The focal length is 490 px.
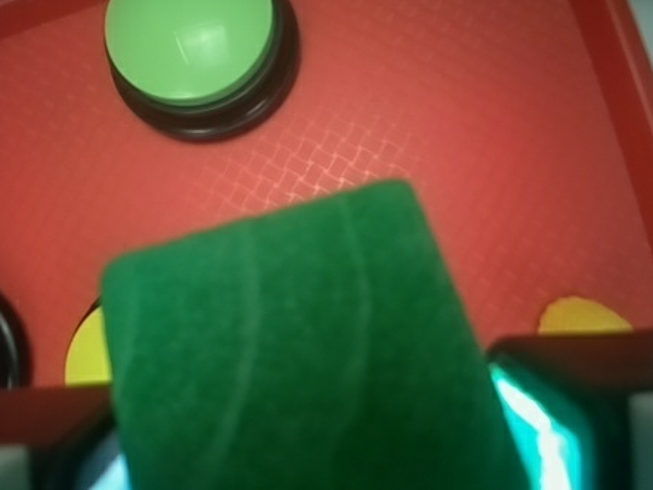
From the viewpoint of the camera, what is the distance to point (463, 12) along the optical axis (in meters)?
0.225

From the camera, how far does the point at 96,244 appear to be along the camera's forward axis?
226mm

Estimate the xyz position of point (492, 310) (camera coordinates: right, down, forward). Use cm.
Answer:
(7.5, 3.0, 22.0)

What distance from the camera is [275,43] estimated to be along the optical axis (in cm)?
20.2

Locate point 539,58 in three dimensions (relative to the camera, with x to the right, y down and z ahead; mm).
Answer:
(100, -88, 224)

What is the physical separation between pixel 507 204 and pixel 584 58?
3.15 inches

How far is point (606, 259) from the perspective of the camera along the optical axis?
0.721 feet

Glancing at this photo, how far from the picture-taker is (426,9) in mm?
225

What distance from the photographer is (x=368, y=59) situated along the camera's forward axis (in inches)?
8.87

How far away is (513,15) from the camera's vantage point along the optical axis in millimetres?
225

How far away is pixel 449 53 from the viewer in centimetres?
22.4

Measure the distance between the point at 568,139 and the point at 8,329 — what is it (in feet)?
0.899

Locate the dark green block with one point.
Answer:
(313, 396)

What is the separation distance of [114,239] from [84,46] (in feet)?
0.314

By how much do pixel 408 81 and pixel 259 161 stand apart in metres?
0.078
